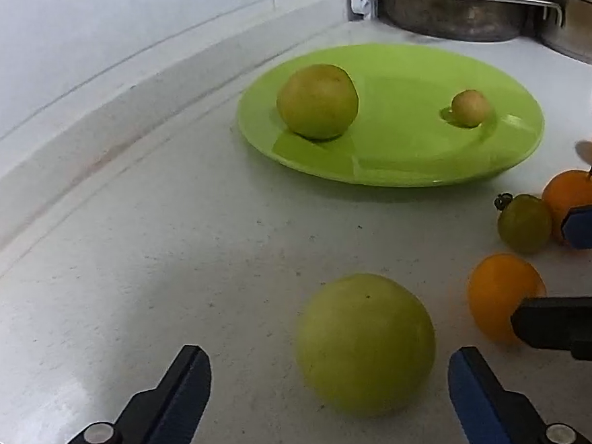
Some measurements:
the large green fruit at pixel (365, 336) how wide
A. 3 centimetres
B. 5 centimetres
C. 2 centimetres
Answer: B
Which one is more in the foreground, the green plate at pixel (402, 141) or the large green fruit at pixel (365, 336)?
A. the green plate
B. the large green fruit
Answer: B
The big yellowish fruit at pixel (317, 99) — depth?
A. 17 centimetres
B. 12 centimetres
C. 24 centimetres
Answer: C
